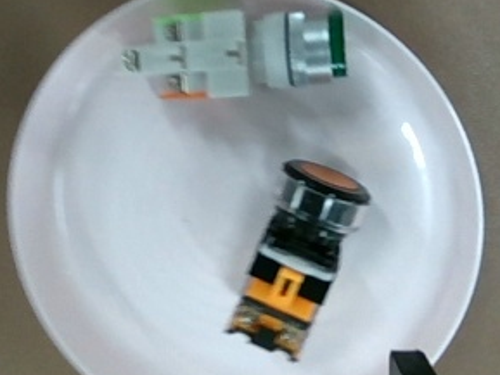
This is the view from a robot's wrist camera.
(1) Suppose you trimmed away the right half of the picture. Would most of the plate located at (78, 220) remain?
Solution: Yes
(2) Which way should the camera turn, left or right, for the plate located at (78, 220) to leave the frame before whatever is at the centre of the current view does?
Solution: Right
